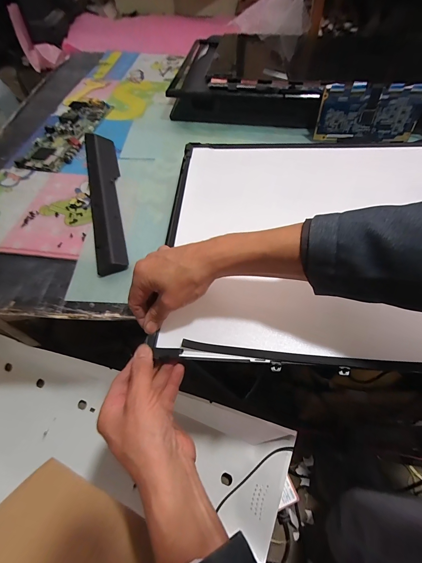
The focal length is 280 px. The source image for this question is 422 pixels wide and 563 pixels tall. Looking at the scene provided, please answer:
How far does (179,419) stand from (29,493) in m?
0.278

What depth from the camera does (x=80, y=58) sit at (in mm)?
894

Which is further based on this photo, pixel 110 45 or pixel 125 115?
pixel 110 45

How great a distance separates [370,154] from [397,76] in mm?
572

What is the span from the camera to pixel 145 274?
0.987 feet

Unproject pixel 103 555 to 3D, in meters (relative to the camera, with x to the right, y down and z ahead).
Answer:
(-0.107, 0.273, 0.275)

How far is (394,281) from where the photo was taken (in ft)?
0.767

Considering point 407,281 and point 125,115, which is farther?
point 125,115

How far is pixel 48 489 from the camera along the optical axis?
31.2cm

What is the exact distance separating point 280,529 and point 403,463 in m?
0.266

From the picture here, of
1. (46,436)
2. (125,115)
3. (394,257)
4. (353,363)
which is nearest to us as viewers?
(394,257)

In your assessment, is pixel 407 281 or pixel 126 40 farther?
pixel 126 40

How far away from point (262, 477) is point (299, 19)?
3.964 ft

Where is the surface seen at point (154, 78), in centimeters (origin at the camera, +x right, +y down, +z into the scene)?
(-16.5, -59.2, 80.5)

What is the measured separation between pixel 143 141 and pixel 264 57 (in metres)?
0.845

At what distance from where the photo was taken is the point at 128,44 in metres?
1.165

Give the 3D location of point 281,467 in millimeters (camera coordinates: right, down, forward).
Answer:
(125, 330, 489)

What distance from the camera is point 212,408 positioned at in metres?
0.504

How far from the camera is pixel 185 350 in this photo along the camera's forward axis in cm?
32.3

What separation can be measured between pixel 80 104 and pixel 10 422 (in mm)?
747

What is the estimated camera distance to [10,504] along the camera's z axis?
294mm

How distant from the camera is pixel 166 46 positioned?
1180mm

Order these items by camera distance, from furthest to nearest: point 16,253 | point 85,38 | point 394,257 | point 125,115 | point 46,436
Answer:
point 85,38, point 125,115, point 46,436, point 16,253, point 394,257
